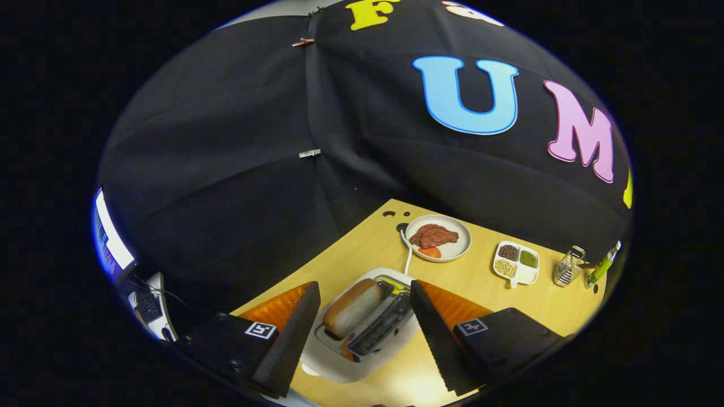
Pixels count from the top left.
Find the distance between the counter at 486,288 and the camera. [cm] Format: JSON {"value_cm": 35}
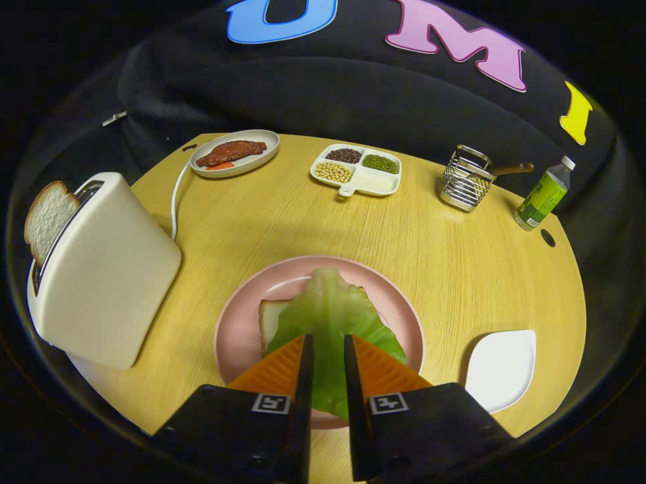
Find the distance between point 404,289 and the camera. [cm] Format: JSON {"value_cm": 25}
